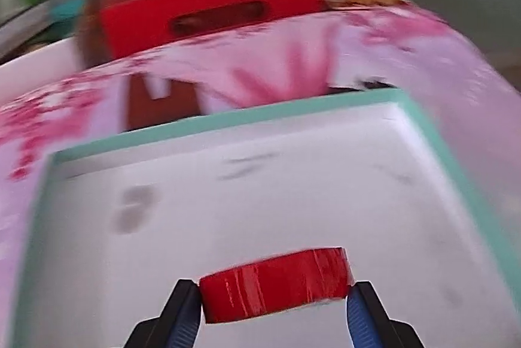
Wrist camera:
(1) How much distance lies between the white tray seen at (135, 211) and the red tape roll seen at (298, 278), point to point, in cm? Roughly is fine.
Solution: about 18 centimetres
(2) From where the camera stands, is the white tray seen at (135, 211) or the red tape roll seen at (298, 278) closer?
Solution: the red tape roll
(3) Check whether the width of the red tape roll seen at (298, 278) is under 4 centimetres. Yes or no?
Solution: yes
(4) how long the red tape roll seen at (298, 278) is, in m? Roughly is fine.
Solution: about 0.05 metres
